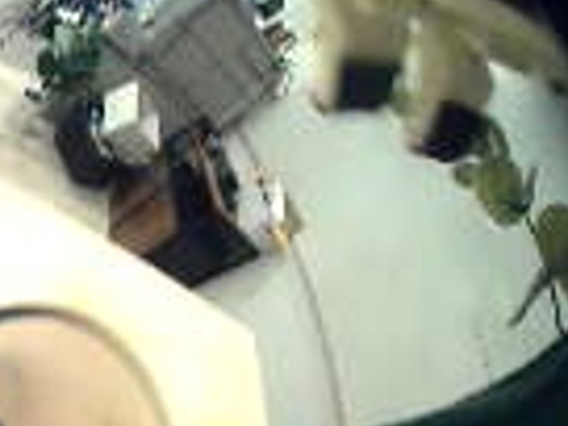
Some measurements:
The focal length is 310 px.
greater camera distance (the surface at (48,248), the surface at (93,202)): The surface at (93,202).
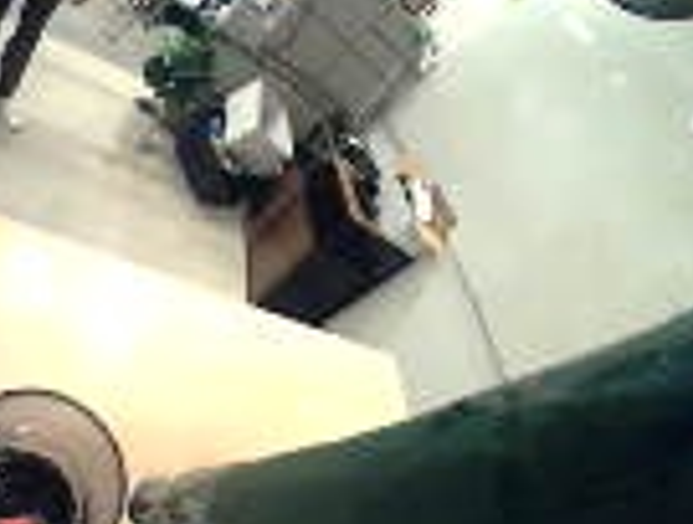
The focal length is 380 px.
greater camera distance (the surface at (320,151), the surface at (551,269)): The surface at (320,151).
